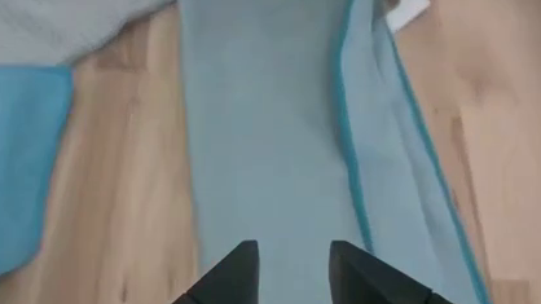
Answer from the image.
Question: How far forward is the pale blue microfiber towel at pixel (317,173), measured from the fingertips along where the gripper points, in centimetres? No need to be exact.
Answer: 16

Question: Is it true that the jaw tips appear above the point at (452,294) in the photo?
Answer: Yes

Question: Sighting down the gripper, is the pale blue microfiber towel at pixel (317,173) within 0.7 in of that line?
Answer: No

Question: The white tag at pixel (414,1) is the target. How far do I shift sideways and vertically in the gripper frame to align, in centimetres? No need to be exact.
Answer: 12 right, 7 up

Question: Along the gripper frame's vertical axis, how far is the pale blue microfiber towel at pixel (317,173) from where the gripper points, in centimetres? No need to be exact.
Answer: 3 down

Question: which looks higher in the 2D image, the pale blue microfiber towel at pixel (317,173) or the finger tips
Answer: The pale blue microfiber towel at pixel (317,173)

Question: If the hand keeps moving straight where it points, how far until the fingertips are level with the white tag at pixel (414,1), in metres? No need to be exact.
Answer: 0.26

